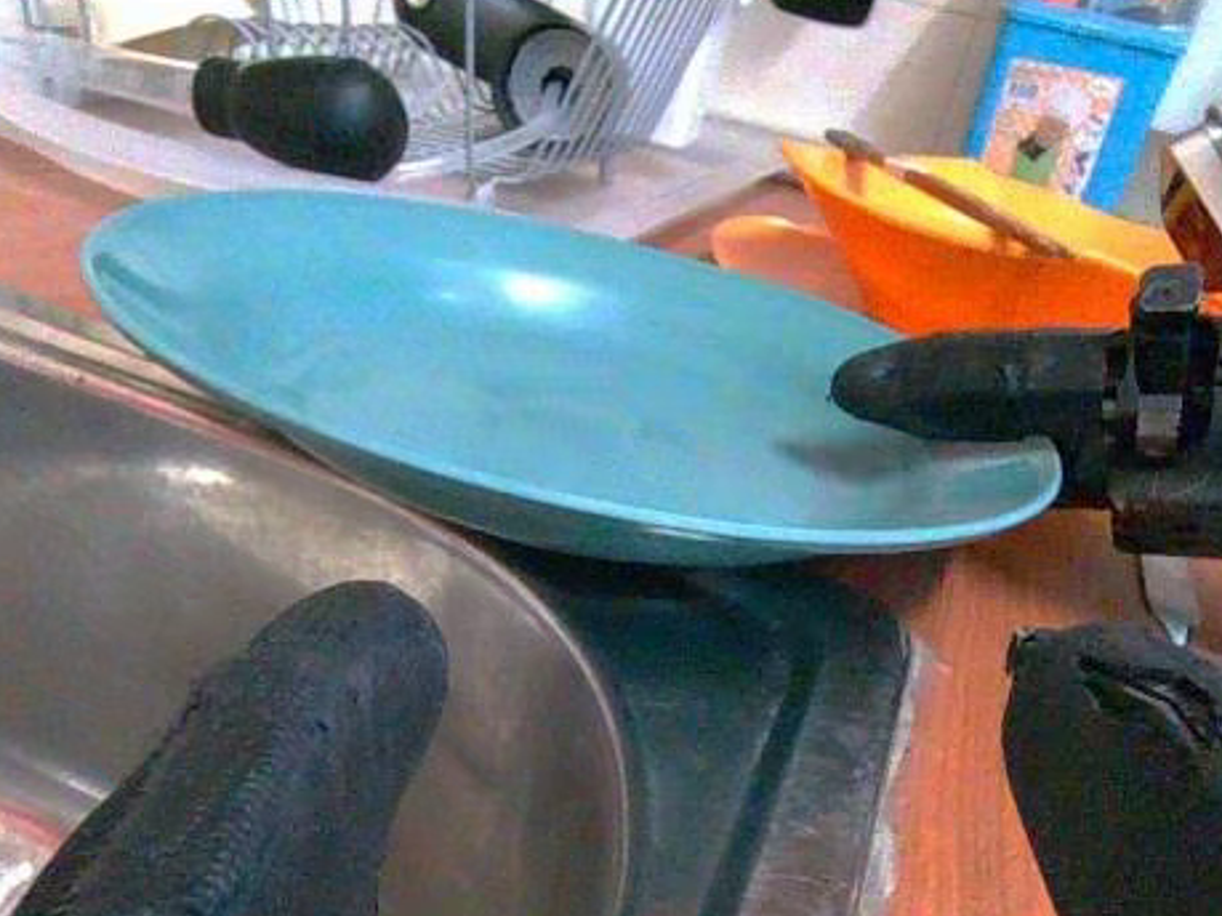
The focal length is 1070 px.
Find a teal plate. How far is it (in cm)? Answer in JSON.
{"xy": [549, 384], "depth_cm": 31.2}
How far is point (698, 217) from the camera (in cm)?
56.8
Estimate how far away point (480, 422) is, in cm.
28.3
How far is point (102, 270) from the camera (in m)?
0.225
